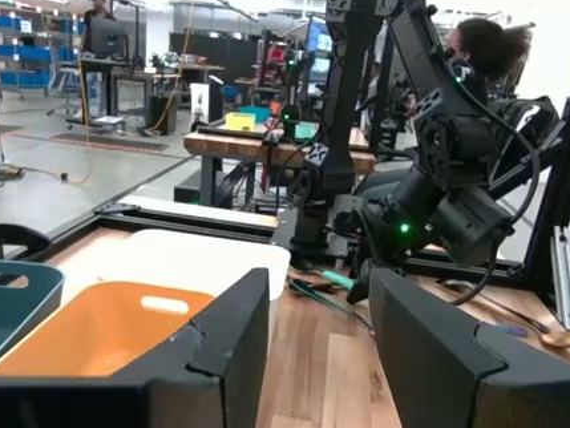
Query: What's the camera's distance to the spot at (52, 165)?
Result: approx. 160.8 in
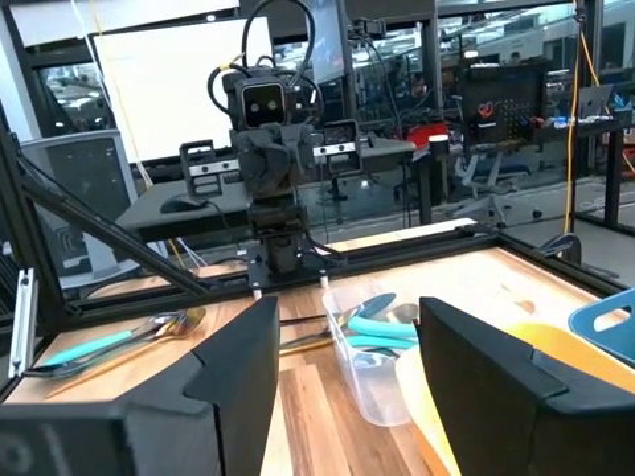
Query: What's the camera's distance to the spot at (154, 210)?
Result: approx. 44.0 in
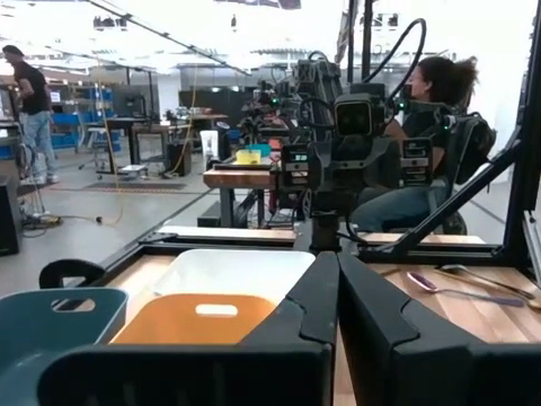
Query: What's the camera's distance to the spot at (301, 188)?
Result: approx. 18.5 in
